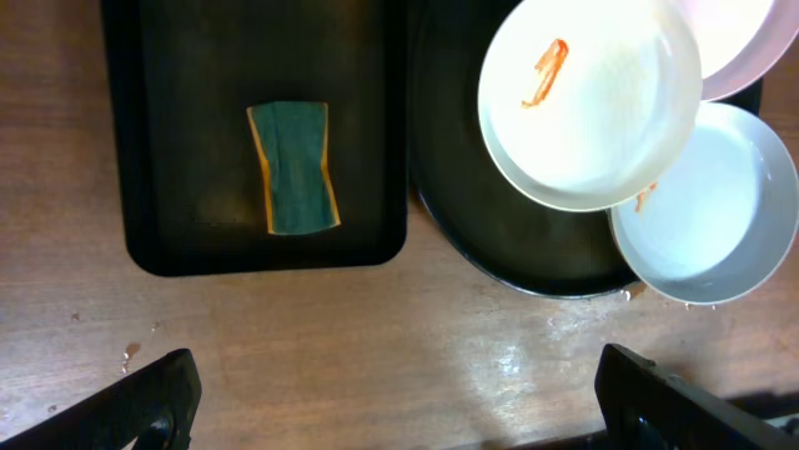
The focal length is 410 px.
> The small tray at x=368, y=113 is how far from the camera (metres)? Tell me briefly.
Maybe 0.317 metres.
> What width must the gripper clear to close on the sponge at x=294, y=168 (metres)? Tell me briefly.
Around 0.045 metres, I'd say.
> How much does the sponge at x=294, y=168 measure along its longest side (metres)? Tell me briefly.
About 0.091 metres, I think.
